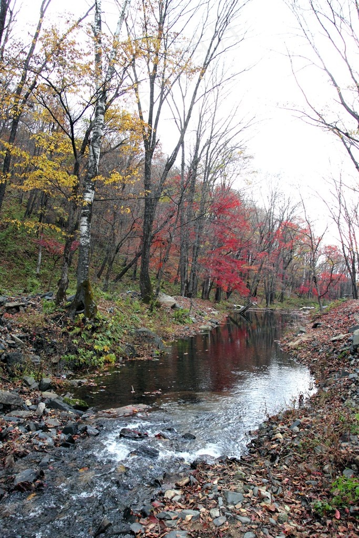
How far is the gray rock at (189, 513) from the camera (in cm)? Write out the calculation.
Edges: (178, 514), (200, 513)
Actual span: about 23.5 cm
Apparent span = sqrt((200 - 178)^2 + (514 - 513)^2) = 22 px
Focal length: about 320 px
Distance = focal length * actual span / apparent span = 320 * 23.5 / 22 = 341.8 cm
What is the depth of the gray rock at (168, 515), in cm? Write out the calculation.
Edges: (156, 515), (178, 515)
Actual span: about 24.4 cm
Apparent span = 178 - 156 = 22 px
Distance = focal length * actual span / apparent span = 320 * 24.4 / 22 = 354.9 cm
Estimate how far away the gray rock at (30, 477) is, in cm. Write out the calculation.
Edges: (14, 478), (43, 474)
Actual span: about 37.1 cm
Apparent span = sqrt((43 - 14)^2 + (478 - 474)^2) = 29 px
Distance = focal length * actual span / apparent span = 320 * 37.1 / 29 = 409.4 cm
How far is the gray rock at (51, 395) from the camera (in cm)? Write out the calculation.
Edges: (41, 394), (58, 397)
Actual span: about 35.9 cm
Apparent span = sqrt((58 - 41)^2 + (397 - 394)^2) = 17 px
Distance = focal length * actual span / apparent span = 320 * 35.9 / 17 = 675.8 cm
